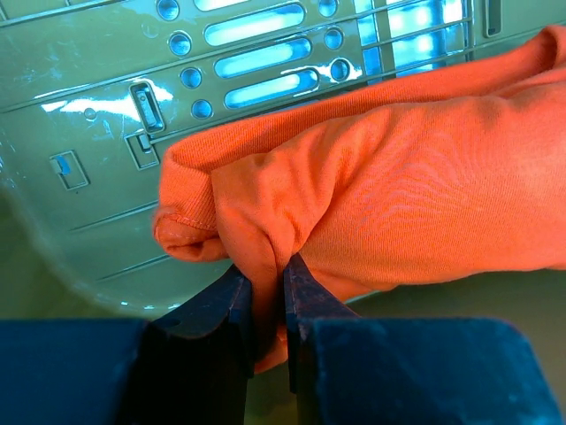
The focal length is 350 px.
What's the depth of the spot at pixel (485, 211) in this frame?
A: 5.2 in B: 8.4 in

A

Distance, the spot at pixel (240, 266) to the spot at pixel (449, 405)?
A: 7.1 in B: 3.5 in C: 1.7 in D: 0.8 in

B

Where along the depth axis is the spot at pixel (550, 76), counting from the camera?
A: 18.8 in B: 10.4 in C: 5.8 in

C

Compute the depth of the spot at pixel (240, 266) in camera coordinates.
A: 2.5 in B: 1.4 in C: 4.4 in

C

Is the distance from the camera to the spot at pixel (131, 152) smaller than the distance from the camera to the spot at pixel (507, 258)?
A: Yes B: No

B

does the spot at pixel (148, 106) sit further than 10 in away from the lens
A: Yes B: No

B

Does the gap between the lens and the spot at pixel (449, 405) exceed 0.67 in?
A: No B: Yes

B

